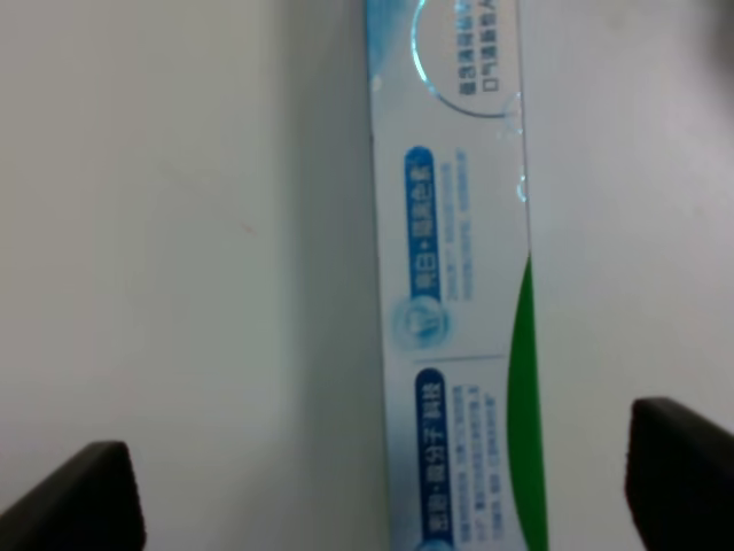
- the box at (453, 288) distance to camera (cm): 18
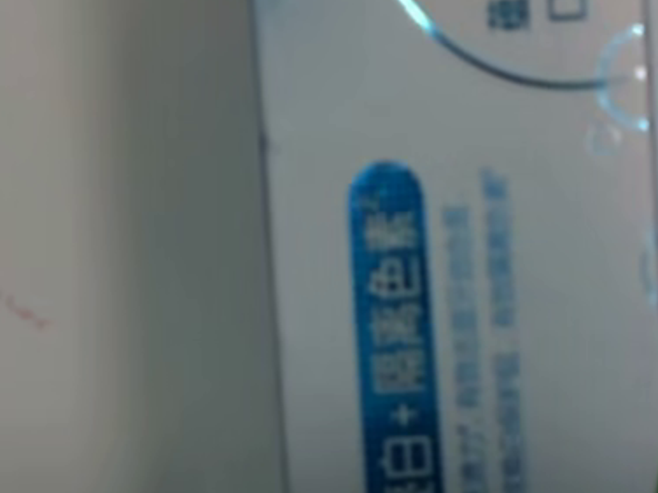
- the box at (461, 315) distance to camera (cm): 11
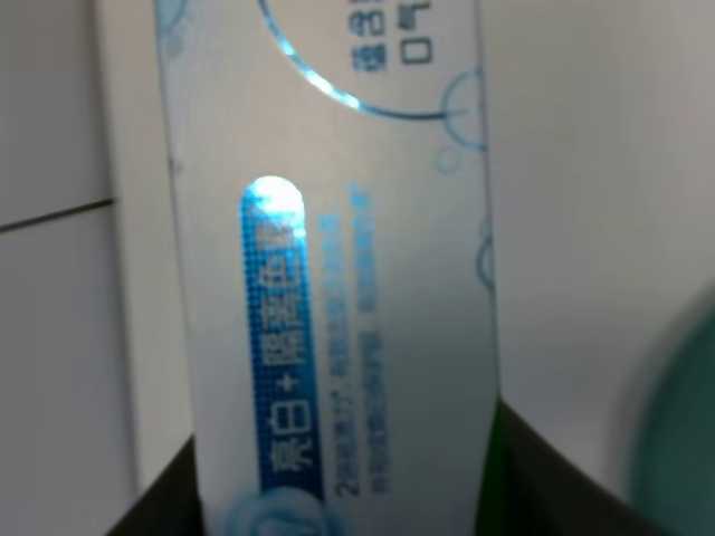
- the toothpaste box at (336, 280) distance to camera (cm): 8
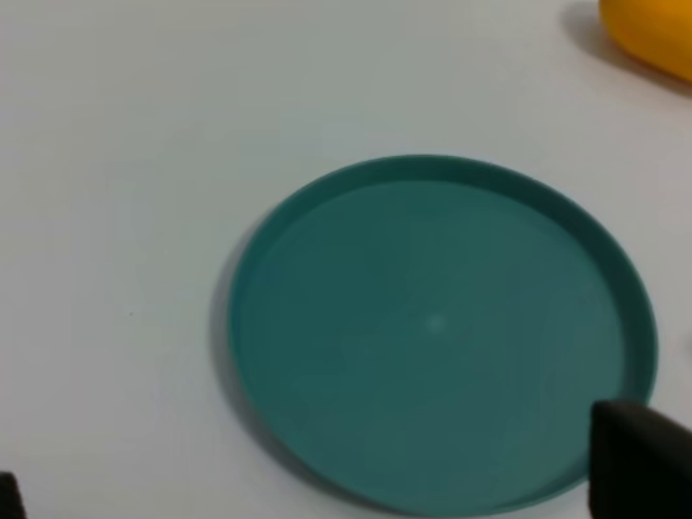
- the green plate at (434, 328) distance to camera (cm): 44
